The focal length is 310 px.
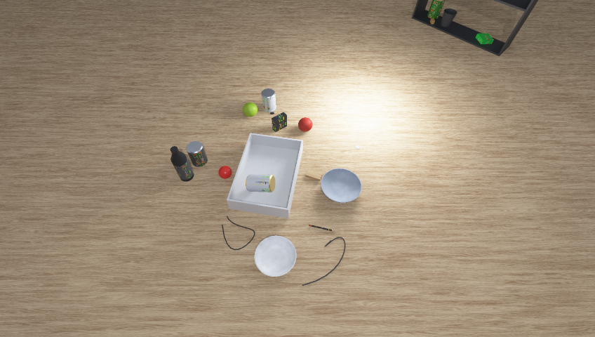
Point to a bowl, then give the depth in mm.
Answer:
[341, 185], 1395 mm

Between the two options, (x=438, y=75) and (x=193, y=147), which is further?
(x=438, y=75)

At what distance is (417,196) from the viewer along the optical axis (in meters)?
1.373

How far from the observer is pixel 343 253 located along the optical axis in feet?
3.966

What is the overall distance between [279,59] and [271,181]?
101.9cm

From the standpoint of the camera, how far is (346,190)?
4.527 feet

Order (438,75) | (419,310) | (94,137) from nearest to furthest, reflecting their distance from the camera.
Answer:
1. (419,310)
2. (94,137)
3. (438,75)

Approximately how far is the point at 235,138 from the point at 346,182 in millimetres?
603

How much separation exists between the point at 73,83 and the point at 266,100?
1.174 meters

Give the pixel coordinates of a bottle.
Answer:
(181, 164)

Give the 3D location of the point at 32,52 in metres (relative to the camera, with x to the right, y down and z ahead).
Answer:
(-1.700, -0.745, 1.958)

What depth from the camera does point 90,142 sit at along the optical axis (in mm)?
1525

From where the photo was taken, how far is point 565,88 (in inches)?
72.10

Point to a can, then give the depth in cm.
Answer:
(260, 182), 125.8 cm

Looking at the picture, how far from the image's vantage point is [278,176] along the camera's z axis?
4.659 feet

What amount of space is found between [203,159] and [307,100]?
68.3 cm

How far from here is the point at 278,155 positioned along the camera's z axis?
1493mm

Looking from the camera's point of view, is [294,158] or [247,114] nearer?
[294,158]

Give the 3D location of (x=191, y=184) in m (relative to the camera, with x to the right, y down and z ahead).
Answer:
(-0.484, 0.075, 1.389)

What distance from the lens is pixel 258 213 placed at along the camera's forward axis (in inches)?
51.43
